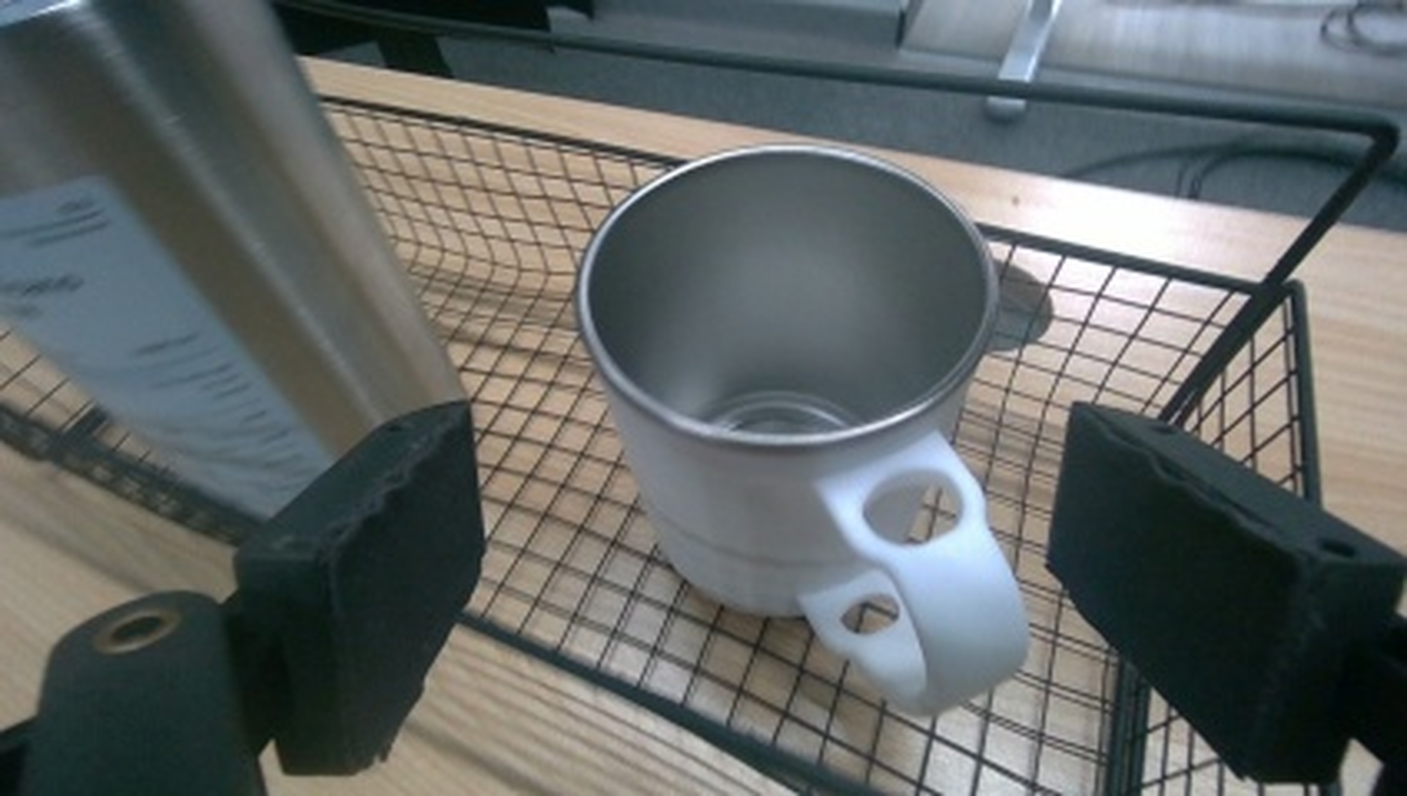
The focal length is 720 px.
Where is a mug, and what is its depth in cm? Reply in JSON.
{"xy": [781, 383], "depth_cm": 23.8}
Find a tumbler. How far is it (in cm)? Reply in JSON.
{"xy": [184, 250], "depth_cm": 14.9}
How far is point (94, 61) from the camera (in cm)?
12.6
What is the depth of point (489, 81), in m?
1.643
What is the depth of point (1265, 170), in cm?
125.3
